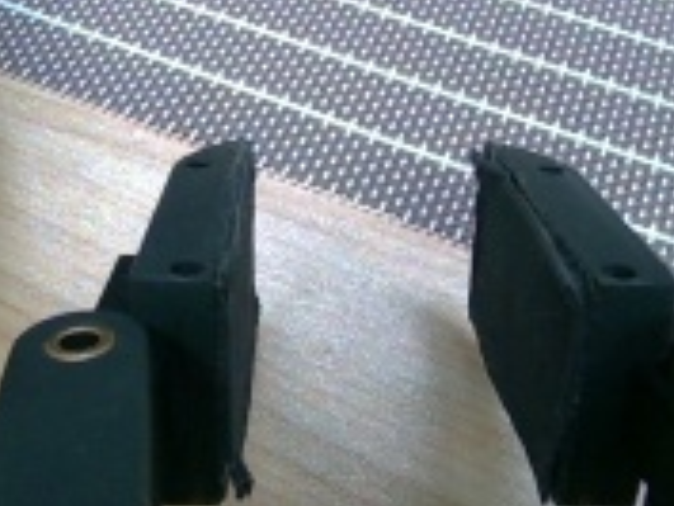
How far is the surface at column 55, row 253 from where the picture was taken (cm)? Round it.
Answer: 12 cm
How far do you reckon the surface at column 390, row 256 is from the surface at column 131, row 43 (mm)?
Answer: 58 mm
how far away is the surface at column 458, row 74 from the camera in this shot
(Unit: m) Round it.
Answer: 0.14 m
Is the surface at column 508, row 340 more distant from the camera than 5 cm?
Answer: yes
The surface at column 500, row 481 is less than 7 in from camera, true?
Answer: yes
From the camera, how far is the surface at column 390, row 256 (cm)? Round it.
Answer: 12 cm
